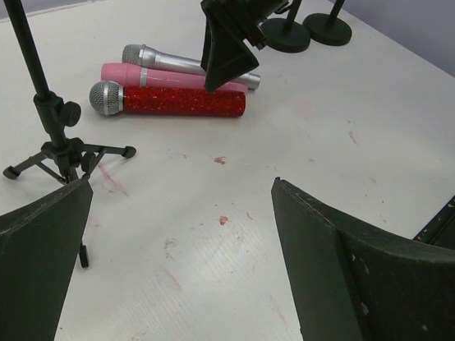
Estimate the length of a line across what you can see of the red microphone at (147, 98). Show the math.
True size ≈ 23.0 cm
Edge pixels: (89, 98), (245, 100)
Apparent size = sqrt((245 - 89)^2 + (100 - 98)^2) = 156 px
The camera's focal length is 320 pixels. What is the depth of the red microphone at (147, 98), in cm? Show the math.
Depth = focal length * true size / apparent size = 320 * 23.0 / 156 = 47.2 cm
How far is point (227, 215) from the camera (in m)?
0.41
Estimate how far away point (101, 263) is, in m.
0.35
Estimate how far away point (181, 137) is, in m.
0.48
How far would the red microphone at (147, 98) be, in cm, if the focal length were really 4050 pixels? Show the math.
Depth = focal length * true size / apparent size = 4050 * 23.0 / 156 = 597.1 cm
